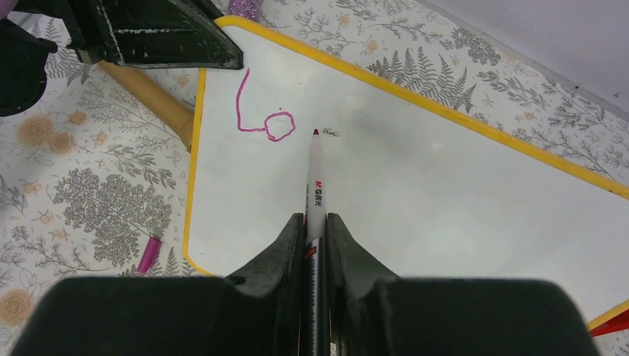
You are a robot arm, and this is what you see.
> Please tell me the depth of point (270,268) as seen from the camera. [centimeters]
About 8.5 cm.
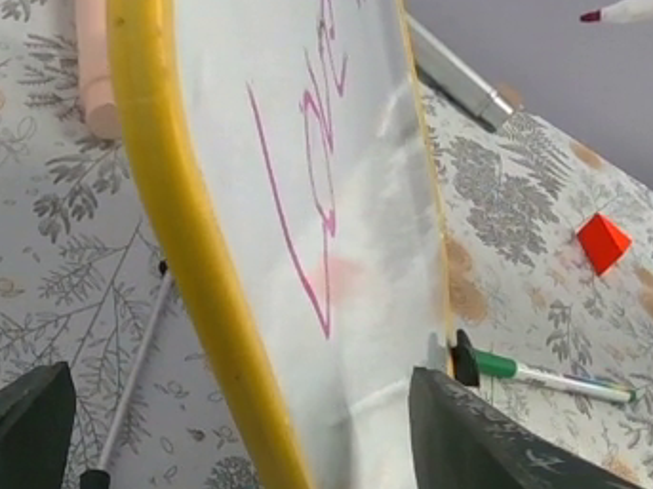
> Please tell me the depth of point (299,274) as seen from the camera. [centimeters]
About 13.0 cm.
